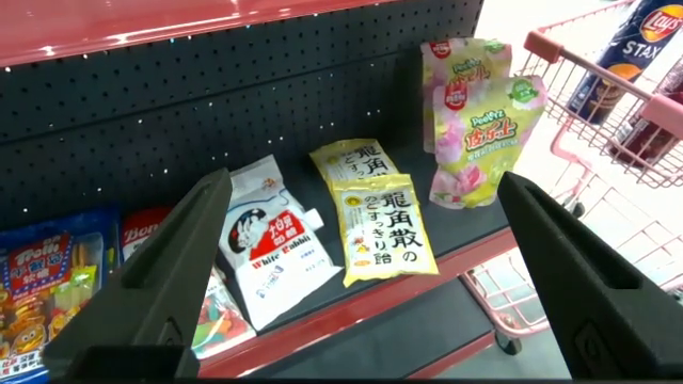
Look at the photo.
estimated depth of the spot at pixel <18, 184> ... 478 mm.
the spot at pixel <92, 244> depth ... 510 mm.
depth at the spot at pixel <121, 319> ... 70 mm.
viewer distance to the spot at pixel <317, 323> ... 468 mm.
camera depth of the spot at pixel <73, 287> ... 446 mm.
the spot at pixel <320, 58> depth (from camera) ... 545 mm.
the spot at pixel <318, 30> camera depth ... 515 mm.
